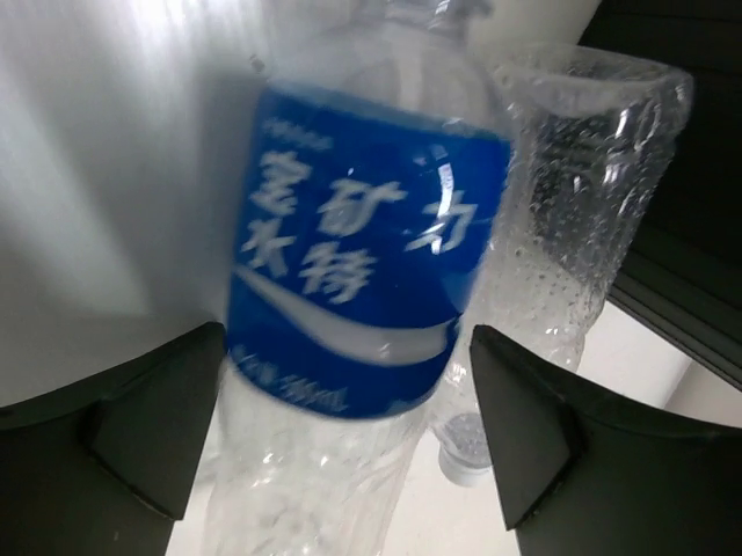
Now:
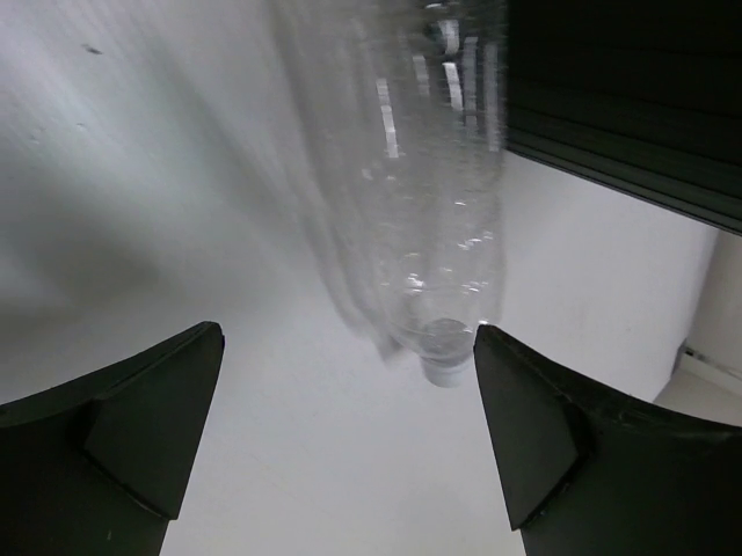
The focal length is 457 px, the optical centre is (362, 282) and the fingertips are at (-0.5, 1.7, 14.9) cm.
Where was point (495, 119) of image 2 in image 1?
[617, 258]
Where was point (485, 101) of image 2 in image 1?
[619, 242]
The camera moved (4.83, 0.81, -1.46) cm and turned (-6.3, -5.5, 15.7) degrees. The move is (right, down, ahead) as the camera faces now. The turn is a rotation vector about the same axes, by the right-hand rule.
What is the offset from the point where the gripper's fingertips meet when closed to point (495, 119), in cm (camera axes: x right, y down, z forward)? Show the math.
Same point in image 1: (617, 258)
Lens distortion: small
Without the rotation = (617, 258) rotated by (6.3, 5.5, -15.7) degrees = (659, 124)
Parallax in x = 659 - 495 = 164 px
Pixels from centre = 659 - 362 = 297 px
Depth = (focal length * move right - pixels from centre * move ahead) / parallax = (457 * 4.83 - 297 * (-1.46)) / 164 = (2207.31 - (-433.62)) / 164 = 2640.93 / 164 = 16.1 cm
Right of the camera = (x - centre x) * depth / focal length = (495 - 362) * 16.1 / 457 = 4.7 cm
Down from the camera = (y - centre y) * depth / focal length = (119 - 282) * 16.1 / 457 = -5.7 cm
From the fingertips = (right, down, depth) - fingertips = (4.7, -5.7, 16.1) - (-0.5, 1.7, 14.9) = (5.2, -7.4, 1.2) cm
Between the fingers? no
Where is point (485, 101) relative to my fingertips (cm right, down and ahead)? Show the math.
Same point in image 1: (619, 242)
Lens distortion: small
Without the rotation = (619, 242) rotated by (6.3, 5.5, -15.7) degrees = (657, 106)
Parallax in x = 657 - 485 = 172 px
Pixels from centre = 657 - 362 = 295 px
Depth = (focal length * move right - pixels from centre * move ahead) / parallax = (457 * 4.83 - 295 * (-1.46)) / 172 = (2207.31 - (-430.7)) / 172 = 2638.01 / 172 = 15.3 cm
Right of the camera = (x - centre x) * depth / focal length = (485 - 362) * 15.3 / 457 = 4.1 cm
Down from the camera = (y - centre y) * depth / focal length = (101 - 282) * 15.3 / 457 = -6.1 cm
From the fingertips = (right, down, depth) - fingertips = (4.1, -6.1, 15.3) - (-0.5, 1.7, 14.9) = (4.6, -7.8, 0.4) cm
Between the fingers? no
